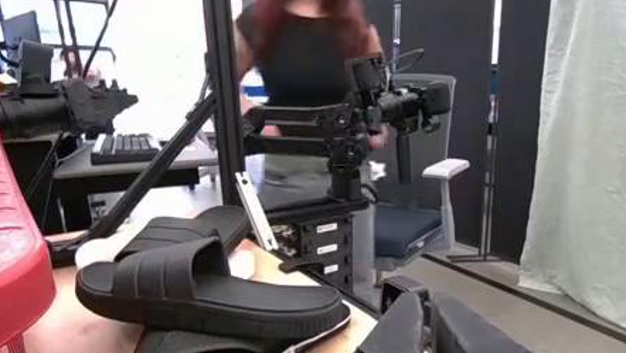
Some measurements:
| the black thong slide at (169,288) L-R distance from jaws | left 18 cm |
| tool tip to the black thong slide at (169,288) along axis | 24 cm |
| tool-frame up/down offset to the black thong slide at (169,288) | down 12 cm |
